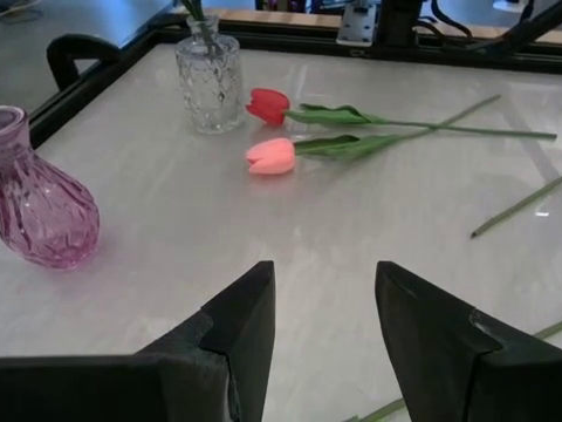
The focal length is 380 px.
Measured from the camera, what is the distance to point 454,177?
0.35m

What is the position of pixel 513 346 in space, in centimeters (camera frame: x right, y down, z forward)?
(3.7, 2.2, 5.9)

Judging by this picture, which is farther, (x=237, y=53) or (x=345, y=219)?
(x=237, y=53)

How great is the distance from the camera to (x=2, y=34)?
291.1 centimetres

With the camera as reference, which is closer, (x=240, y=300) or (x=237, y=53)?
(x=240, y=300)

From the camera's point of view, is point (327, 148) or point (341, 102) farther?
point (341, 102)

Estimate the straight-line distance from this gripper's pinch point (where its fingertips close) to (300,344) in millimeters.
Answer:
140

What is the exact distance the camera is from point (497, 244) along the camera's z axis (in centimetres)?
29.0

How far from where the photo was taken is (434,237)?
0.972ft

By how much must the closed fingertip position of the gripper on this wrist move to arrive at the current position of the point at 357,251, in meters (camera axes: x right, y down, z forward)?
(0.046, 0.011, 0.179)

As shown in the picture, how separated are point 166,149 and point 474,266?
0.986 ft

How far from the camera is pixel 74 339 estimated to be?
23.9 cm

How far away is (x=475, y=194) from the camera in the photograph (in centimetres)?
33.2

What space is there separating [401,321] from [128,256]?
0.814ft

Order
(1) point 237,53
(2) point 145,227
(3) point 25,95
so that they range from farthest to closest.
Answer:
1. (3) point 25,95
2. (1) point 237,53
3. (2) point 145,227

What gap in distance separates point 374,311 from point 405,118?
0.843ft

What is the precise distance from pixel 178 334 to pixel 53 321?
23.1cm

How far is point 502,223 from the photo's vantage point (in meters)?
0.31

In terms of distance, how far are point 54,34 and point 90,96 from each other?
311.1cm

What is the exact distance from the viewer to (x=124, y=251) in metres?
0.29

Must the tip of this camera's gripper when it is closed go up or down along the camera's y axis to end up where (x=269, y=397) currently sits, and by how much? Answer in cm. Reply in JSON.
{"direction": "down", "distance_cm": 8.5}

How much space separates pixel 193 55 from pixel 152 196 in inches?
5.58

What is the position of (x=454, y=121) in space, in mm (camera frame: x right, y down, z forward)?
(195, -101, 420)

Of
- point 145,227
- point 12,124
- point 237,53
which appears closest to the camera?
point 12,124

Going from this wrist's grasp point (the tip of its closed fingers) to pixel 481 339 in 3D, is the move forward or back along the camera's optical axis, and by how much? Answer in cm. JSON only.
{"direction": "back", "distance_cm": 4.8}

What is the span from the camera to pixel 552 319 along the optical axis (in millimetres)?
242

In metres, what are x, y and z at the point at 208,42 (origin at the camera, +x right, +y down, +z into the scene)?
(-0.069, -0.162, 0.367)
